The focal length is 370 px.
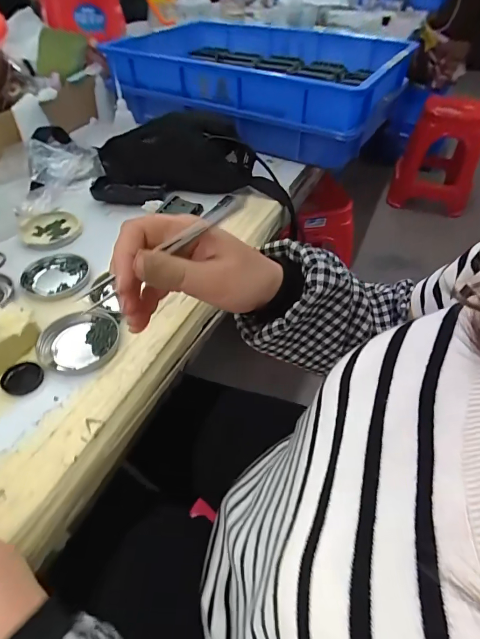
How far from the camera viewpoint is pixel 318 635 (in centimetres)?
14.6

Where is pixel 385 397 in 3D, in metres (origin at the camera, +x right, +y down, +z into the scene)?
(0.078, 0.042, 0.201)

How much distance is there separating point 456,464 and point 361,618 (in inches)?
2.81

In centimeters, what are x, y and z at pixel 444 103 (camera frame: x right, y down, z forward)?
(97.6, -103.2, 179.0)

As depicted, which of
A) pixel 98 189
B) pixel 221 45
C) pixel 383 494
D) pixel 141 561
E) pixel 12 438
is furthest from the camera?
pixel 221 45

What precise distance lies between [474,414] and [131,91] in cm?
84.6

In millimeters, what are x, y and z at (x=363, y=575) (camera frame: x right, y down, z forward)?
(49, 102, 149)

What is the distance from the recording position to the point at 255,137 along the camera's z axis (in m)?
0.660

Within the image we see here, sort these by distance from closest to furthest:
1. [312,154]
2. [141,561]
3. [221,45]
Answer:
[141,561]
[312,154]
[221,45]

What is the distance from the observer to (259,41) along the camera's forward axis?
32.74 inches

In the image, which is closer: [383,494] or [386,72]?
[383,494]

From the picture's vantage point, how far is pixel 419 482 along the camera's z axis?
6.49 inches

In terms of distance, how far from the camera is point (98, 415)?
1.094 feet

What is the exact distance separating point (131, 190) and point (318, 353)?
1.390 ft

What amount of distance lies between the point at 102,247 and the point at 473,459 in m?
0.558

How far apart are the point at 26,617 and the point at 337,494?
0.185 meters

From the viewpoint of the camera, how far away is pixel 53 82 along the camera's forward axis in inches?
28.82

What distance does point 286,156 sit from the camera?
0.699 metres

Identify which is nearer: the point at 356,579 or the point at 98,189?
the point at 356,579

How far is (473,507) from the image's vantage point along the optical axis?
0.474ft

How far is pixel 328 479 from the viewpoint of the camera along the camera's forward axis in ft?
0.628

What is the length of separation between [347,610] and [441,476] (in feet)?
0.215

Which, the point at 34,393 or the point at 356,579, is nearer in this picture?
the point at 356,579
